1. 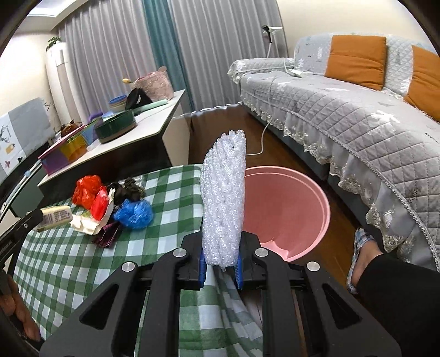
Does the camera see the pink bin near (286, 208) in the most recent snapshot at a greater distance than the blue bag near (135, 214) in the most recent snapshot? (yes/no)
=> yes
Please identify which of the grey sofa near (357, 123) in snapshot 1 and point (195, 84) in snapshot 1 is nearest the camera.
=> grey sofa near (357, 123) in snapshot 1
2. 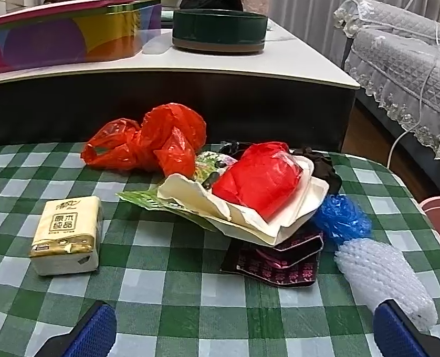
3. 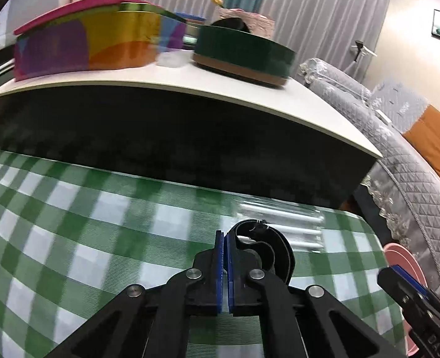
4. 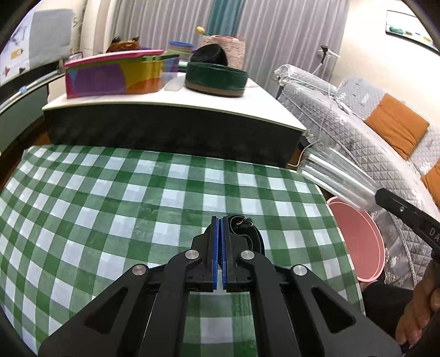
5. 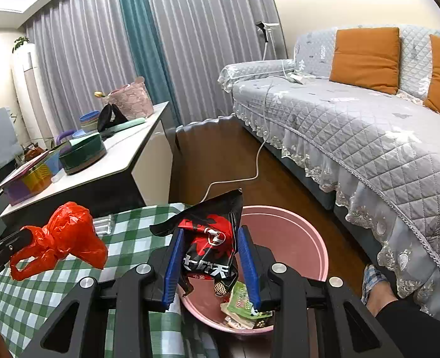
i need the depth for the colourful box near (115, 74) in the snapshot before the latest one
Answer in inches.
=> 8.8
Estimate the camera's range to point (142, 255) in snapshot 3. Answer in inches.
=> 5.2
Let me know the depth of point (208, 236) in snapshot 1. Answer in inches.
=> 3.4
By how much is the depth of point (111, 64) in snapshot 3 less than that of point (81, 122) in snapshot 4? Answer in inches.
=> 3.8
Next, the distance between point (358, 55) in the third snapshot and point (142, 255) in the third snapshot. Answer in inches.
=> 92.5
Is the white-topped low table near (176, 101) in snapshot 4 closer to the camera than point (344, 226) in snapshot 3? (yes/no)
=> no
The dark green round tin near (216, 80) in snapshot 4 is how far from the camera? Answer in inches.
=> 11.7
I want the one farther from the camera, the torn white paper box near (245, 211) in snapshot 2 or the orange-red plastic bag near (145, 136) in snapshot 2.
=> orange-red plastic bag
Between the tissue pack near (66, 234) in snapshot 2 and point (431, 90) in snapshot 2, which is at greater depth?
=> point (431, 90) in snapshot 2
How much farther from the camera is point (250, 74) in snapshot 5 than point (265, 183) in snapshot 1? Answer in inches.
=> 42.6
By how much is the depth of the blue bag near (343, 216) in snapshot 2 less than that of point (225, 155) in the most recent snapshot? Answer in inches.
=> 40.7
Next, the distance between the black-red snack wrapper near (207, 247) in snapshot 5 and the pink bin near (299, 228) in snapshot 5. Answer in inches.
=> 10.9
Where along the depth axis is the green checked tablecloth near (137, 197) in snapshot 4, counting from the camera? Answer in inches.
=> 8.8
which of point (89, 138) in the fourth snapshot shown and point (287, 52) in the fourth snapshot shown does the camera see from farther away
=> point (287, 52) in the fourth snapshot shown
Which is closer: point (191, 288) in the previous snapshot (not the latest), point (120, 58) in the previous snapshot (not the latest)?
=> point (191, 288) in the previous snapshot (not the latest)
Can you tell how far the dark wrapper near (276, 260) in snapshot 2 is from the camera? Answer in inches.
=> 9.2
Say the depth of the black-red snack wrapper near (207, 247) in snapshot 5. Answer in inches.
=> 4.3
